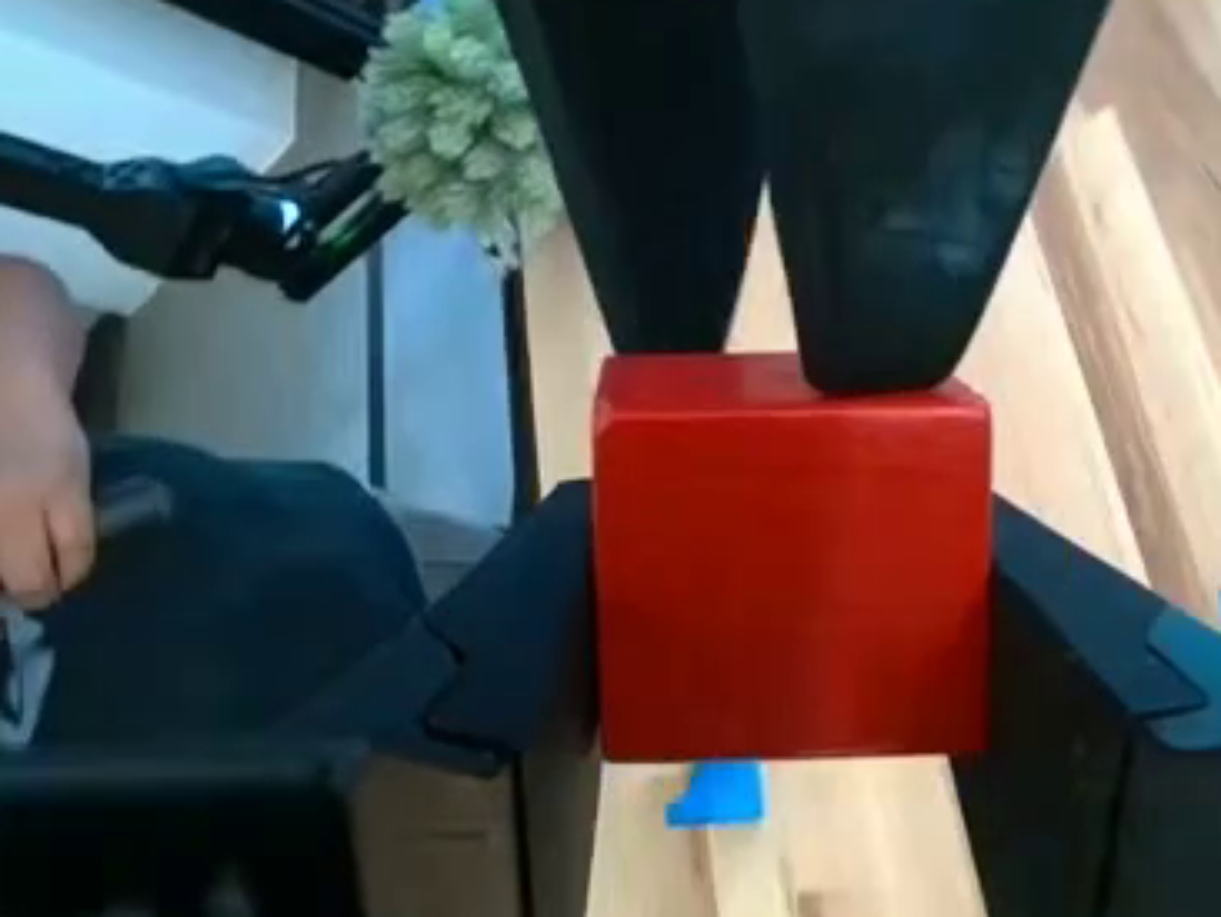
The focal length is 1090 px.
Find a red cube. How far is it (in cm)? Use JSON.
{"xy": [785, 571], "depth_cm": 8.6}
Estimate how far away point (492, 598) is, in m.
0.079
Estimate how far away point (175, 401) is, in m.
3.541
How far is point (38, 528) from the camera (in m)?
0.489
